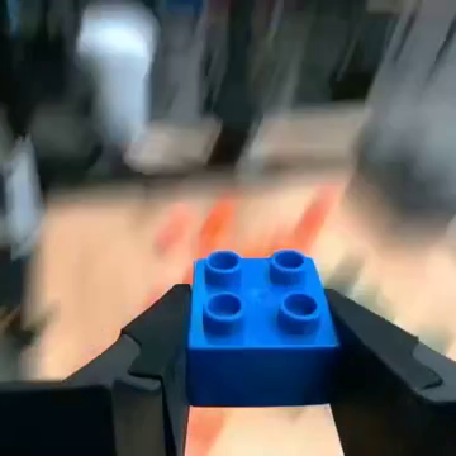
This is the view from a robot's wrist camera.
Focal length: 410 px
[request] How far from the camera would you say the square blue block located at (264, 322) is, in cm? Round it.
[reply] About 8 cm.
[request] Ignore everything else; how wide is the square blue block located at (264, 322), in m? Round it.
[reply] About 0.03 m.
